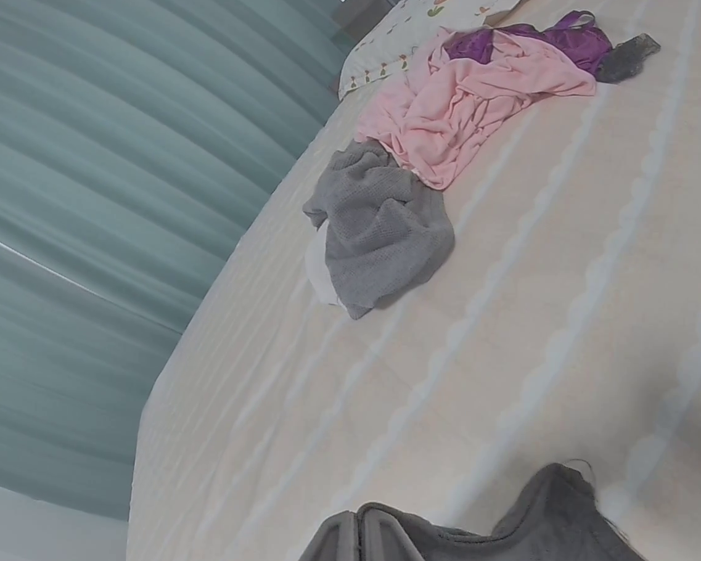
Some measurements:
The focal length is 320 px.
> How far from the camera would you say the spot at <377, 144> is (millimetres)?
Estimated at 374 mm.
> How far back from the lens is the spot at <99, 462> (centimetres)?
I'd estimate 145.7 cm.
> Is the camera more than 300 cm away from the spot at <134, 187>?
No
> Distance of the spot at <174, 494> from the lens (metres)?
Close to 0.489 m.
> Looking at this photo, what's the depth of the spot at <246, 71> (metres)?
Somewhere near 1.250 m.
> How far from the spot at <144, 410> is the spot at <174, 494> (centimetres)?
85.9 cm or so.
